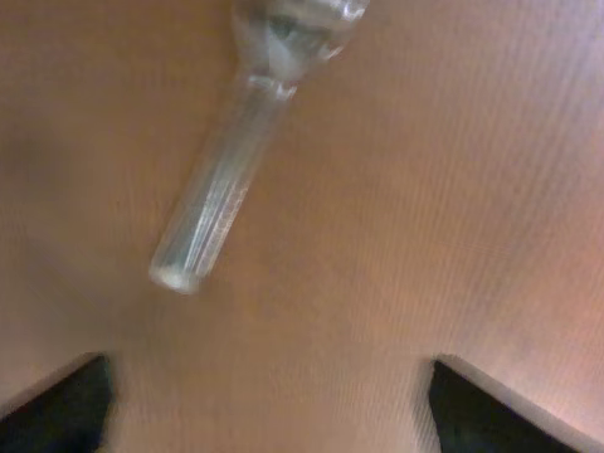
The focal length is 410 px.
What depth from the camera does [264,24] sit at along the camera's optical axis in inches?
6.54

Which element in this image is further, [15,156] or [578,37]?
[15,156]

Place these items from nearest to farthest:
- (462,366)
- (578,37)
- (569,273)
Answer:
1. (578,37)
2. (569,273)
3. (462,366)

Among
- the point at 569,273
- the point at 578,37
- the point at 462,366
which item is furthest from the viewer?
the point at 462,366

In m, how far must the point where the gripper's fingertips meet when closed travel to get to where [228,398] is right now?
0.165

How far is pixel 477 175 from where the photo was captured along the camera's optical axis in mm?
181

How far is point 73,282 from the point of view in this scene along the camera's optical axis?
0.727 feet

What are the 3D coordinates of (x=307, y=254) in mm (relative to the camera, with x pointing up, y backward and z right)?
(-14, -202, 2)

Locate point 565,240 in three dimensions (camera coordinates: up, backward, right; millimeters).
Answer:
(-6, -188, 115)

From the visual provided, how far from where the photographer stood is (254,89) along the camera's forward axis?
6.92 inches

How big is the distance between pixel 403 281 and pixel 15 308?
0.226 metres

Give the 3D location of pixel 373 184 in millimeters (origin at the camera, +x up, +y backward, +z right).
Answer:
(19, -186, 31)

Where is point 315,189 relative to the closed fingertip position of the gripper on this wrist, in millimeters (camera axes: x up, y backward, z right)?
(52, -95, 14)

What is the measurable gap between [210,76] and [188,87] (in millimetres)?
12

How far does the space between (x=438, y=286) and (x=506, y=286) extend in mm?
30

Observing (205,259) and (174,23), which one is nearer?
(174,23)

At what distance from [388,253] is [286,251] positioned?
0.049 metres

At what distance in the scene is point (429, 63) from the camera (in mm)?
167

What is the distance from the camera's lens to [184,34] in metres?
0.170

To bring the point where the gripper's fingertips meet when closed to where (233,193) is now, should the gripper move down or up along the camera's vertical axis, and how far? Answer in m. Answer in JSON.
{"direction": "up", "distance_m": 0.050}

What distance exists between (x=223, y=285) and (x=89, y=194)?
0.273 ft

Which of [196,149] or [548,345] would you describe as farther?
[548,345]

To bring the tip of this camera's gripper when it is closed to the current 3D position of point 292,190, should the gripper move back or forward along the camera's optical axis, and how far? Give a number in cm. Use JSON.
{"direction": "forward", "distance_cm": 9.6}

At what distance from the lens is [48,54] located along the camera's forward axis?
17.7 centimetres

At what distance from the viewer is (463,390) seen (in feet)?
0.253

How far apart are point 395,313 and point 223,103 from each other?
131 millimetres

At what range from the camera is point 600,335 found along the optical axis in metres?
0.203
